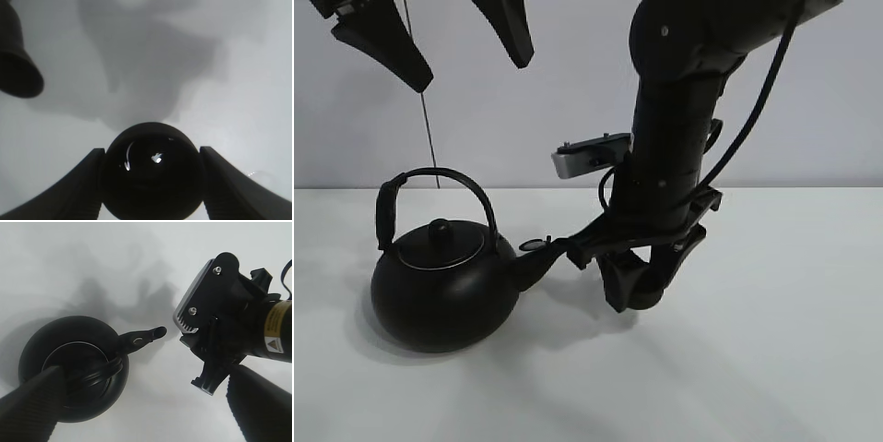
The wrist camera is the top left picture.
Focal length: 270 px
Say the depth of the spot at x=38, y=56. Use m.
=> About 0.189 metres
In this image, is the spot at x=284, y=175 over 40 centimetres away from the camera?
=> No
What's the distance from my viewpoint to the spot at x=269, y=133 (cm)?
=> About 19.1 centimetres
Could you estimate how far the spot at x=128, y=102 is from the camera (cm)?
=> About 19.2 centimetres
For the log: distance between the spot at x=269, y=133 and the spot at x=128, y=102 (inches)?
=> About 3.9 inches
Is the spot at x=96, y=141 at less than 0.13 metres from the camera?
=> No
